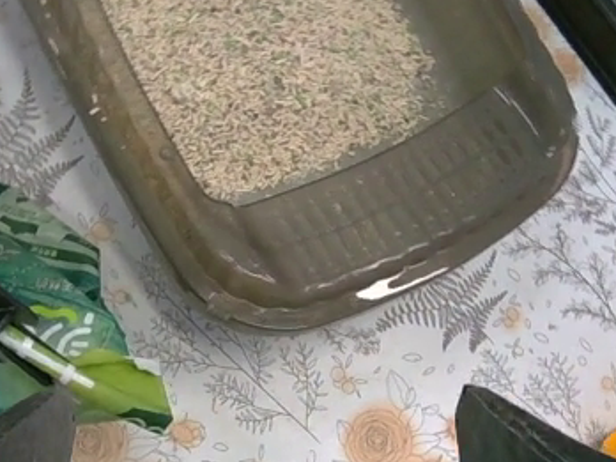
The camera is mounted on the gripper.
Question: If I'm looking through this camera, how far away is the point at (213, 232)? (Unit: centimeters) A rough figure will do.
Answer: Approximately 34 cm.

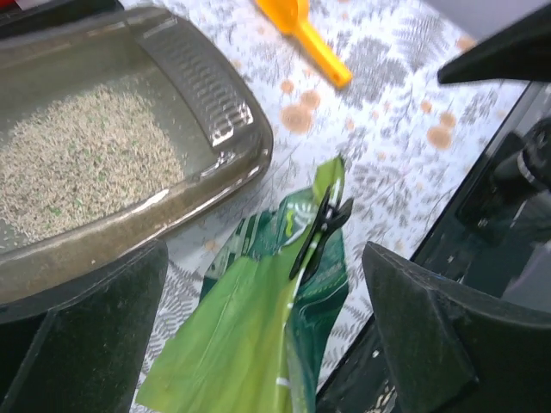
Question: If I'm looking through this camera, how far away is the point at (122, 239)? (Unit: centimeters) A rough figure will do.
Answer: Approximately 30 cm.

